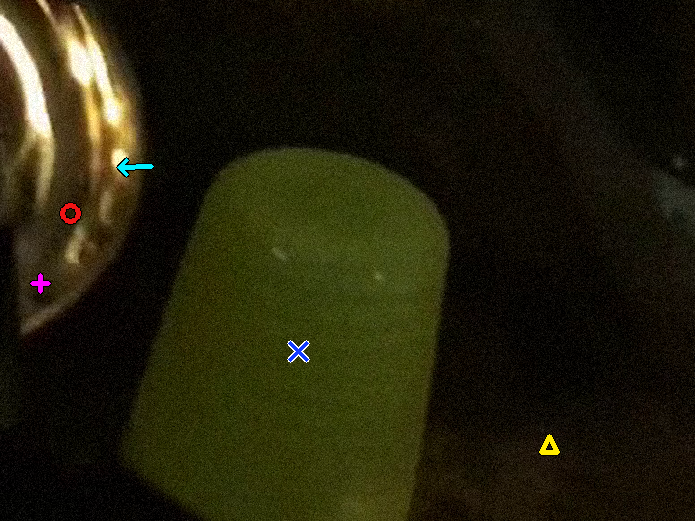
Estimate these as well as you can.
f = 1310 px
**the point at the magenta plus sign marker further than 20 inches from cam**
no

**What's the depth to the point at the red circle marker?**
11.3 inches or so.

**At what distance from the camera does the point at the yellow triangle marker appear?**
16.5 inches, roughly.

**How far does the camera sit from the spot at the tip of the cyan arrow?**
Maybe 11.4 inches.

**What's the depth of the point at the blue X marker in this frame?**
11.6 inches from the camera.

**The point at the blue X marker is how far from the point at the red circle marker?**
About 2.3 inches apart.

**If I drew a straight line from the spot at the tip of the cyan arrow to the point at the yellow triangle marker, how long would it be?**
Somewhere around 7.4 inches.

